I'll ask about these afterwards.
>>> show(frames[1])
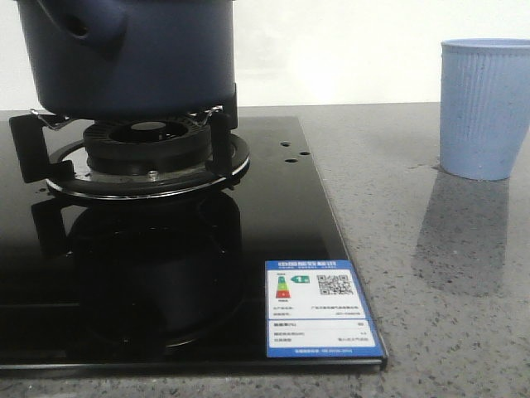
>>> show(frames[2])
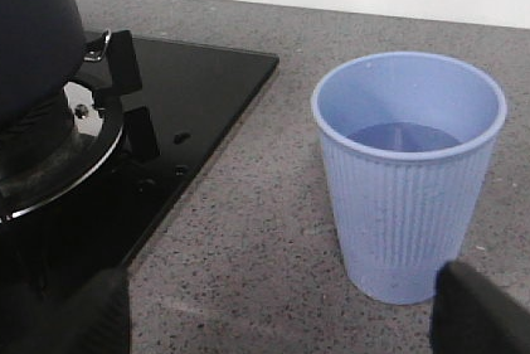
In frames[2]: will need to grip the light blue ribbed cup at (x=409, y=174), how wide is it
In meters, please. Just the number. 0.075
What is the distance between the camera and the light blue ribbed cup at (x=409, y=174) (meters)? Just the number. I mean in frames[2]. 0.244
